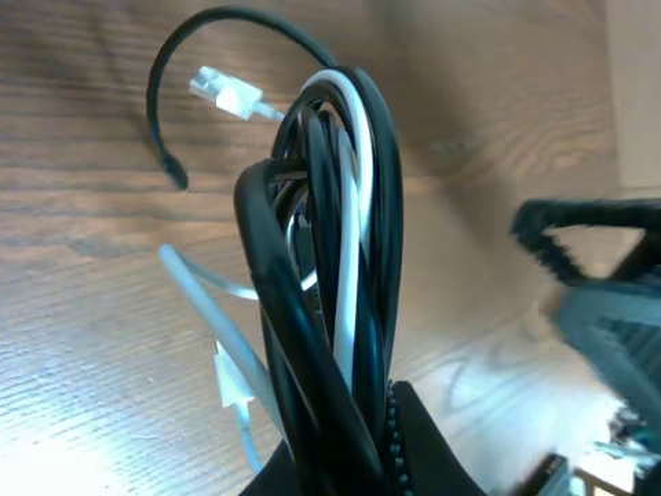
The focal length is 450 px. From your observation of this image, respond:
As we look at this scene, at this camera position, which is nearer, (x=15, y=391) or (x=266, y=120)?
(x=15, y=391)

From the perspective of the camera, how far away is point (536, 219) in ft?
0.61

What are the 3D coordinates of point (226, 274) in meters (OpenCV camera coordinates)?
(-0.066, 0.017, 0.292)

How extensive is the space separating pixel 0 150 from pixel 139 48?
3.54 inches

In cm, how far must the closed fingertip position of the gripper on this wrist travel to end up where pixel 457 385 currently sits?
39.4

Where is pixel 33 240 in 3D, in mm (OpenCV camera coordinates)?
(-144, -4, 228)

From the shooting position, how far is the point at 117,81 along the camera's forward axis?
25.1cm

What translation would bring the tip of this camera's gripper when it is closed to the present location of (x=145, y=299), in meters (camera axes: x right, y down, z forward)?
(-0.111, -0.005, 0.166)

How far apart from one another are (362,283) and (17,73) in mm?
230

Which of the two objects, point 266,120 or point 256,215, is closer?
point 256,215

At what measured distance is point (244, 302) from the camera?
30.1 cm

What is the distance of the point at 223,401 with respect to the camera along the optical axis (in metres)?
0.28

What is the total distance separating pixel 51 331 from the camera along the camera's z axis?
0.763 feet

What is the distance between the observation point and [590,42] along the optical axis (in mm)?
685

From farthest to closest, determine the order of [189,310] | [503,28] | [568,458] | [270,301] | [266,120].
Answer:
1. [568,458]
2. [503,28]
3. [266,120]
4. [189,310]
5. [270,301]

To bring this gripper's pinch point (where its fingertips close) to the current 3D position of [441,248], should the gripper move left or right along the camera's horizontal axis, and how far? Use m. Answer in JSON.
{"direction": "right", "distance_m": 0.103}

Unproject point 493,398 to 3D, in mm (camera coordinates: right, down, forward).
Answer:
(188, 173, 499)

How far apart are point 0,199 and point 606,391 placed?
0.87 metres

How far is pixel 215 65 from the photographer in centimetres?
28.6

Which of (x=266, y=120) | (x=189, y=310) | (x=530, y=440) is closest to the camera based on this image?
(x=189, y=310)

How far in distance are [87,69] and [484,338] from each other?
430 millimetres

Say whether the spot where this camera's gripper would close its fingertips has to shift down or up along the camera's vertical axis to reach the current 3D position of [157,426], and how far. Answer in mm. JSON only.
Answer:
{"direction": "down", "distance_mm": 69}

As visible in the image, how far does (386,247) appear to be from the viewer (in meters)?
0.08

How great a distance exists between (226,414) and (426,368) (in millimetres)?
203

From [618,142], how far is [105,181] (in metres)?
0.84

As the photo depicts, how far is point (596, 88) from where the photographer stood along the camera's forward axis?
707 millimetres

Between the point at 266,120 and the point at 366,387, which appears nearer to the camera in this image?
the point at 366,387
